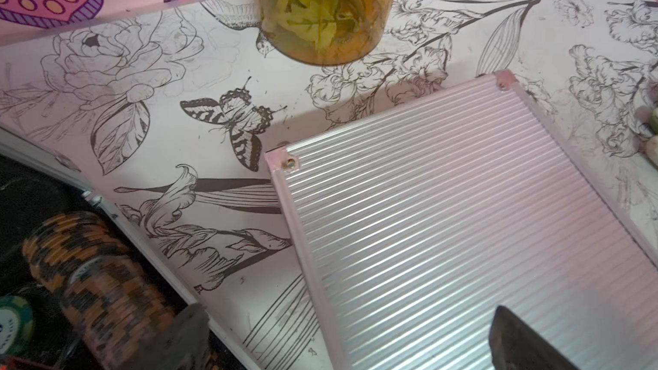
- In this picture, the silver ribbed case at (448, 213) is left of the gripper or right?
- Right.
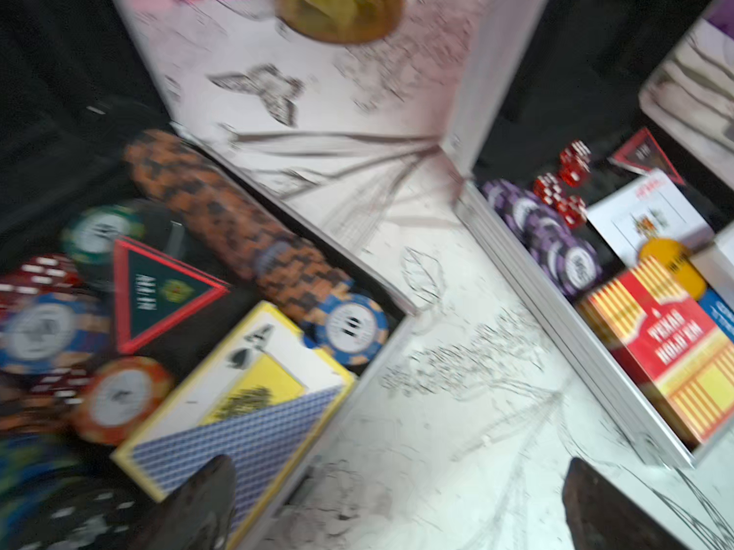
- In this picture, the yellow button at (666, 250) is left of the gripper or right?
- Right.
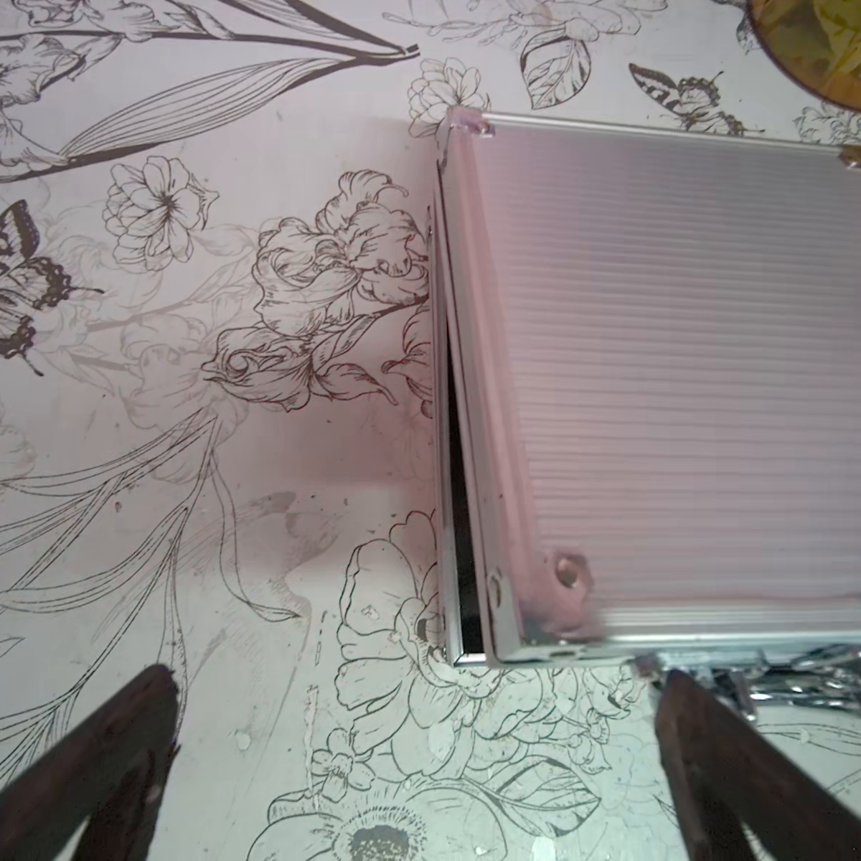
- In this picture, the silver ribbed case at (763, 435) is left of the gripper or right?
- Right.
